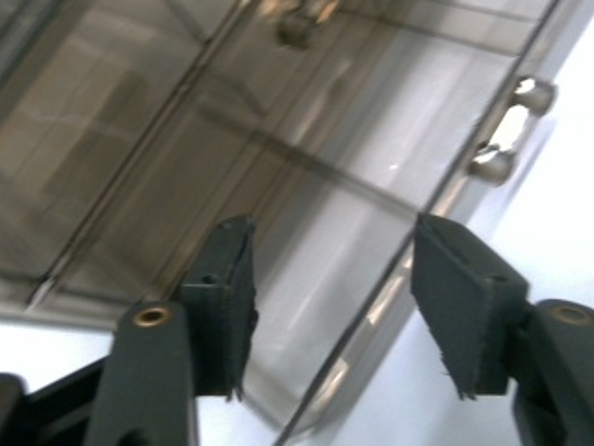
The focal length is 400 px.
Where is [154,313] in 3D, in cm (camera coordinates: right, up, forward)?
(-2.4, -1.5, 6.9)

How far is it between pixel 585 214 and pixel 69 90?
14.5 centimetres

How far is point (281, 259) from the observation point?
0.156 meters

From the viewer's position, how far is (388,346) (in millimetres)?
133

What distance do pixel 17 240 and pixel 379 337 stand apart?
0.106 meters

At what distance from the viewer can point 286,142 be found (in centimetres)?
17.1

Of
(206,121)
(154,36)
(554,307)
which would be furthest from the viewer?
(206,121)

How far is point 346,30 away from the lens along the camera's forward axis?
0.178 metres

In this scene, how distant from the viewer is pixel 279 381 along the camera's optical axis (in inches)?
5.56

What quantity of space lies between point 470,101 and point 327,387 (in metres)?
0.115

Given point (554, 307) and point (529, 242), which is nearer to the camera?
point (554, 307)

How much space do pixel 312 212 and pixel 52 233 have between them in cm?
9.1

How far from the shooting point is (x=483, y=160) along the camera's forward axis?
4.99 inches

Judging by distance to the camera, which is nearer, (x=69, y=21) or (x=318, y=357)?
(x=69, y=21)

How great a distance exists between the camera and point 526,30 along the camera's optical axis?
151 mm

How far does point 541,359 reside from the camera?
0.062 m

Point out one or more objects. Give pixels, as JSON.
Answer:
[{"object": "metal handle", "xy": [513, 131]}]

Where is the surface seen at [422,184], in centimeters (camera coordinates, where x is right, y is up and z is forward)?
(4.5, 1.4, 14.6)
